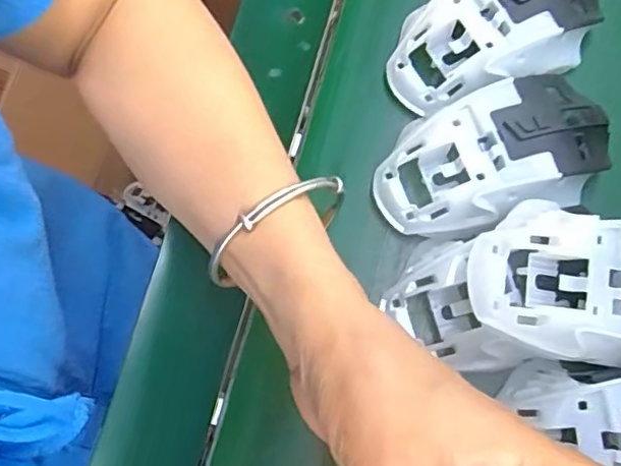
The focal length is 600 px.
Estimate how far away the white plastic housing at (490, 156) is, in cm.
29.7
